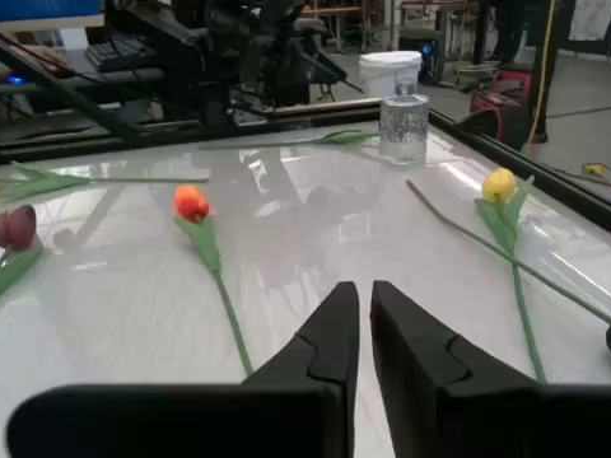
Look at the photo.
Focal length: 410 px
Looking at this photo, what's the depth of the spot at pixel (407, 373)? about 0.068 metres
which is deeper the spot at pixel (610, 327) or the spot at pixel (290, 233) the spot at pixel (290, 233)
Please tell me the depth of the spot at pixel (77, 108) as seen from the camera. about 0.659 metres
